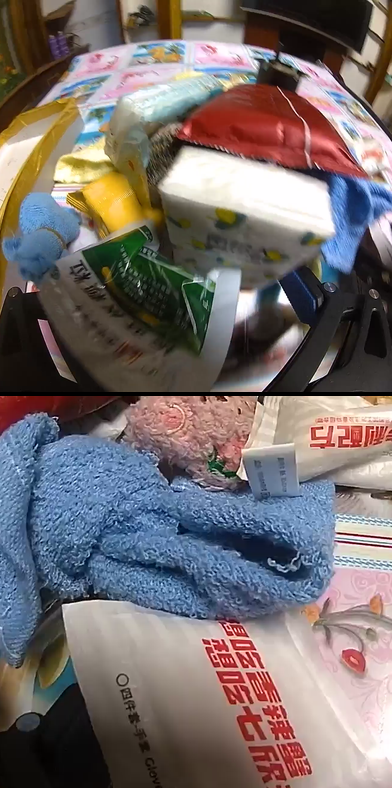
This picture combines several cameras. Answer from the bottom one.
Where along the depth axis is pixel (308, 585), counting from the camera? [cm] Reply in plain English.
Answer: The distance between the lens and pixel (308, 585) is 8.5 cm.
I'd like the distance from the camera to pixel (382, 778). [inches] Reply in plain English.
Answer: Looking through the camera, pixel (382, 778) is about 3.4 in away.
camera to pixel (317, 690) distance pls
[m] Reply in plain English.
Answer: In this image, the depth of pixel (317, 690) is roughly 0.099 m.
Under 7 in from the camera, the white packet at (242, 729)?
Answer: yes
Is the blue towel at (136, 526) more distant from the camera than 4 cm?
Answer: yes
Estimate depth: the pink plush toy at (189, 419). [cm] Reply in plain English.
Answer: From the viewpoint of this photo, the pink plush toy at (189, 419) is 11.9 cm away.
